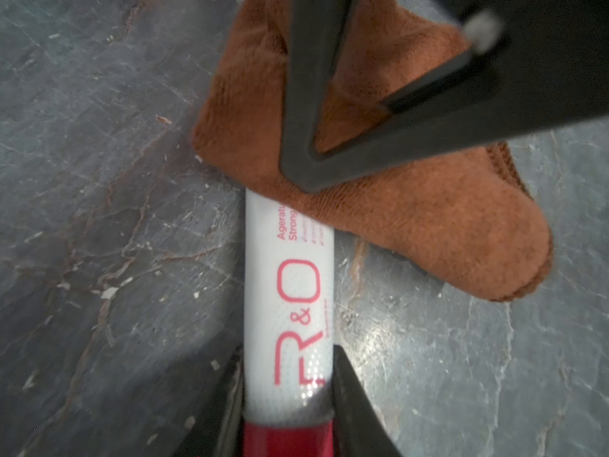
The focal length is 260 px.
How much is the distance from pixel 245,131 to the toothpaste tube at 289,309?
6cm
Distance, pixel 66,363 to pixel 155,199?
6cm
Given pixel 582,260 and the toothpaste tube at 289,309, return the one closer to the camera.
the toothpaste tube at 289,309
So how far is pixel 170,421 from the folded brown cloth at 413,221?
10cm
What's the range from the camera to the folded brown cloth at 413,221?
9cm
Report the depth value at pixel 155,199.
11cm
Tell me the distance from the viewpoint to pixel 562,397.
13cm
